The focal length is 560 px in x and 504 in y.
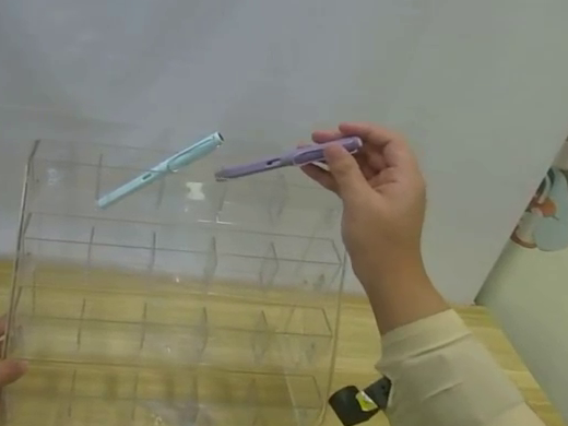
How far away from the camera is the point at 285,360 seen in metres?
0.68

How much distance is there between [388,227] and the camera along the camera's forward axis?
0.43m

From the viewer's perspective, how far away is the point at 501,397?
399 mm

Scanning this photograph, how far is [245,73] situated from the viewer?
638mm

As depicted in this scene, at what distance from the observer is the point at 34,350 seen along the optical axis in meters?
0.60

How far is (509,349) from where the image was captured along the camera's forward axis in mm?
775

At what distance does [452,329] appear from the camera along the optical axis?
16.79 inches

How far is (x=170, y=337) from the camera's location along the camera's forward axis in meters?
0.66

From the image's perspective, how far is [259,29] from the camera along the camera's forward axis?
630 mm
